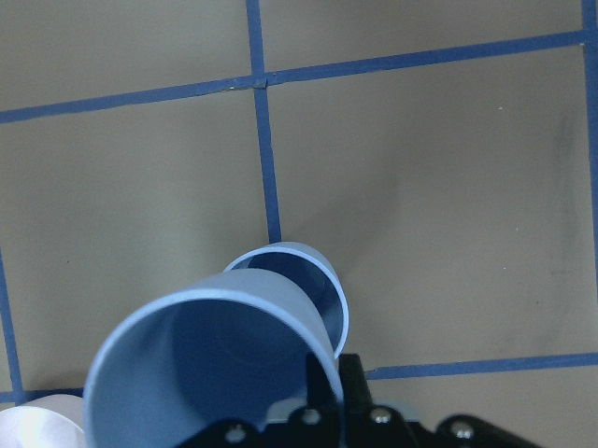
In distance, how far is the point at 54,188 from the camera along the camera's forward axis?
0.36 meters

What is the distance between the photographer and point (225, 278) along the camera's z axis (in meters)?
0.18

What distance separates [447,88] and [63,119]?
30.3 centimetres

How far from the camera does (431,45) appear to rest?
0.32m

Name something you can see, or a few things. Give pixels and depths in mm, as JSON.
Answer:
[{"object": "held cup", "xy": [216, 364], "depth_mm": 221}]

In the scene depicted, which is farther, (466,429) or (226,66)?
(226,66)

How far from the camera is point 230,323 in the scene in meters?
0.24

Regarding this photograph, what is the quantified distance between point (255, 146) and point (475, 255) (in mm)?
187

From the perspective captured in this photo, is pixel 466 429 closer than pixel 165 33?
Yes

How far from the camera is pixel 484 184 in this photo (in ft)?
1.06

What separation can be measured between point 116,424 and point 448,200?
0.870ft

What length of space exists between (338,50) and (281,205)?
0.409 ft

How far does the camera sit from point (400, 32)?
1.052 feet

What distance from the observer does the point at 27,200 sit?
361 millimetres

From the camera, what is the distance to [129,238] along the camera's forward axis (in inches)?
13.97

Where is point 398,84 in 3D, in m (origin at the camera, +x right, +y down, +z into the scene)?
(0.073, -0.104, 0.324)

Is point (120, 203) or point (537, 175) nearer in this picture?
point (537, 175)

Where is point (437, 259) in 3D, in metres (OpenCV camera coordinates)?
(0.104, 0.027, 0.332)
